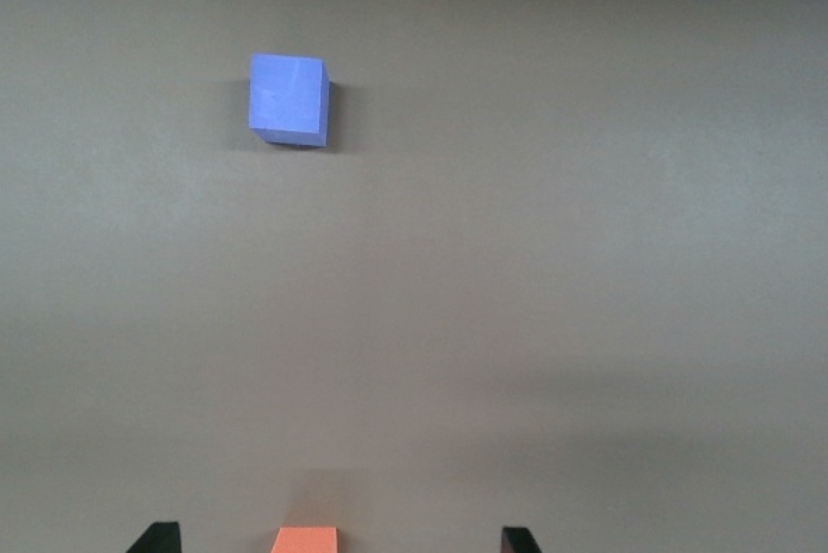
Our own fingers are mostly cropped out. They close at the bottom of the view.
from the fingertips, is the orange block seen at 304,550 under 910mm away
Yes
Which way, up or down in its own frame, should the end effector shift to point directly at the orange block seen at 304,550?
Move the gripper down.
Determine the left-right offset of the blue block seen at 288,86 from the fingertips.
It comes to 6.4cm to the left.
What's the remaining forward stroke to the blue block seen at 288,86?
32.3cm forward.
